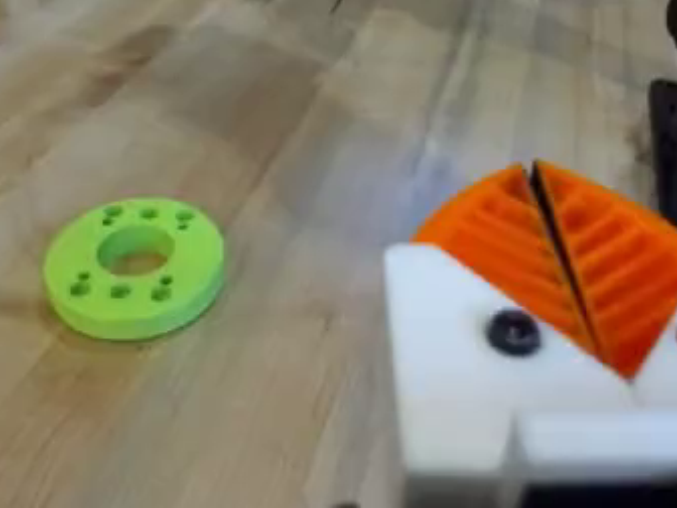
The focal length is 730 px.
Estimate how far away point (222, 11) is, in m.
0.650
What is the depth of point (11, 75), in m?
0.541
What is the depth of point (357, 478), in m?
0.304
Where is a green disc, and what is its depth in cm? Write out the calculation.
Pixel: (115, 305)
Edges: (45, 270), (222, 270)
Size in the image = 222 - 45 = 177 px
Real size: about 8.6 cm
Distance = focal length * real size / size in the image = 730 * 8.6 / 177 = 35.5 cm
